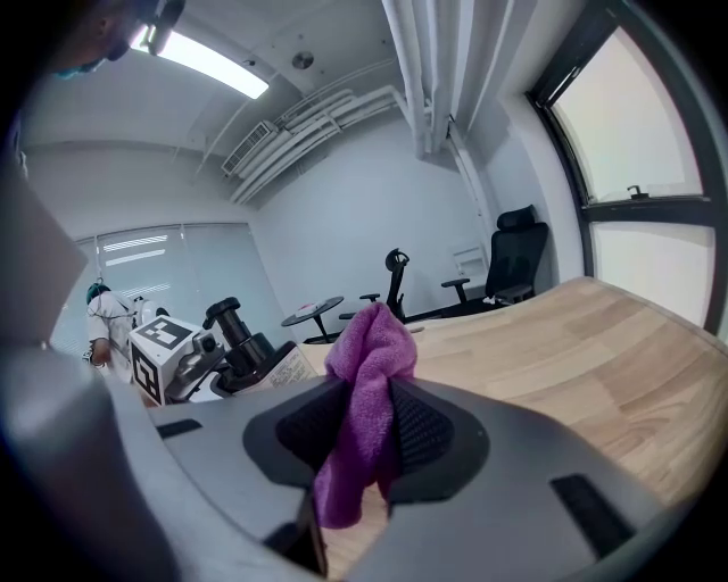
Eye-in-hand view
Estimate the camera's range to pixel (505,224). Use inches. Roughly 42.0 in.
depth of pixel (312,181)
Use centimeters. Roughly 212.1 cm.
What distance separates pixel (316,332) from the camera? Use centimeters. Roughly 270.0 cm.
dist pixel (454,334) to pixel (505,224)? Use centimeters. Roughly 121.0 cm.
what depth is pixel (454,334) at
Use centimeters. Roughly 44.6 cm.
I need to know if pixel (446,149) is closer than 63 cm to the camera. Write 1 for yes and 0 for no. 0
